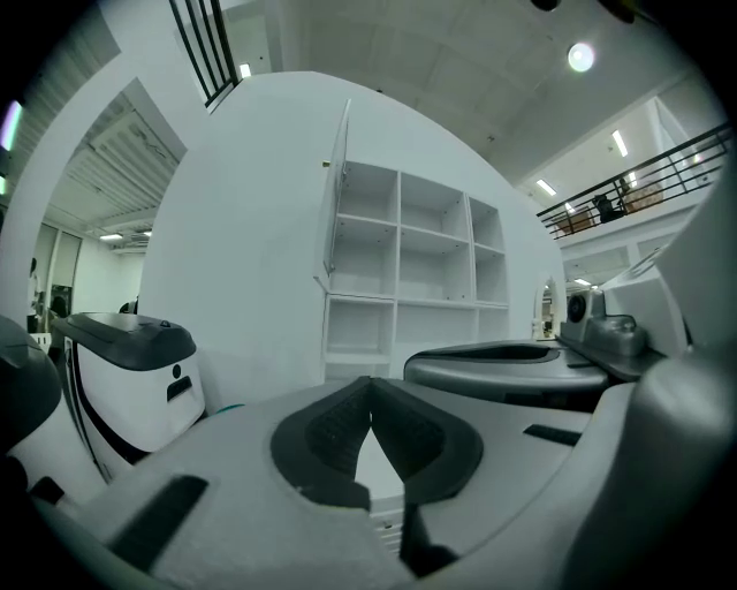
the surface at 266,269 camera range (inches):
32.8
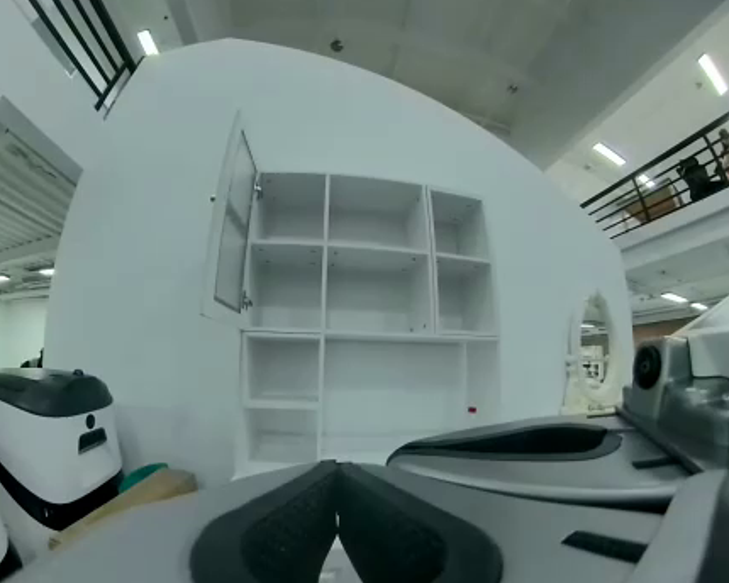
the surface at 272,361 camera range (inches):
39.4
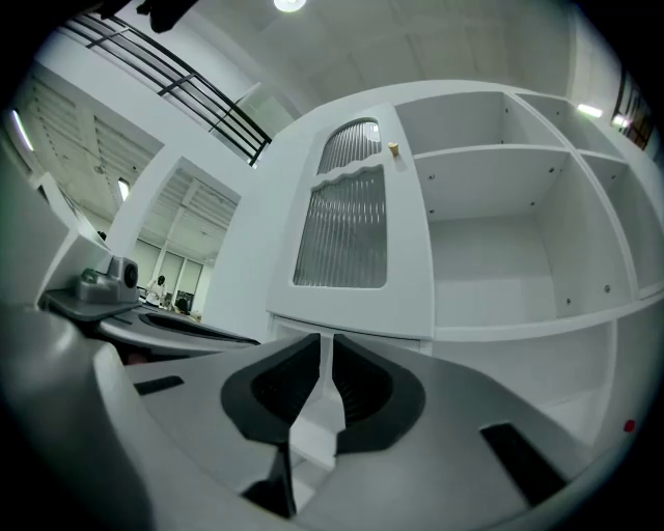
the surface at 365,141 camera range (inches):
13.3
